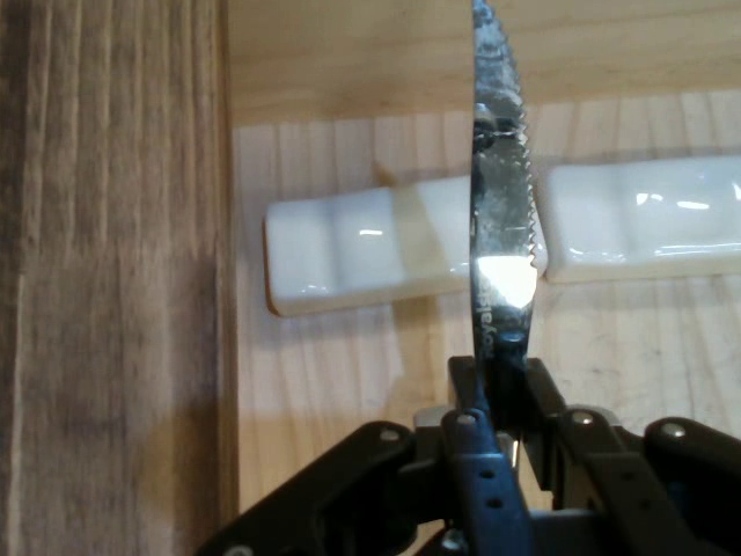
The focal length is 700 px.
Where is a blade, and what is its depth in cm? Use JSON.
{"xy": [503, 272], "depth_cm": 16.8}
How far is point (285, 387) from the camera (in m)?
0.272
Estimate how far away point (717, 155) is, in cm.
27.2
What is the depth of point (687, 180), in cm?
26.5
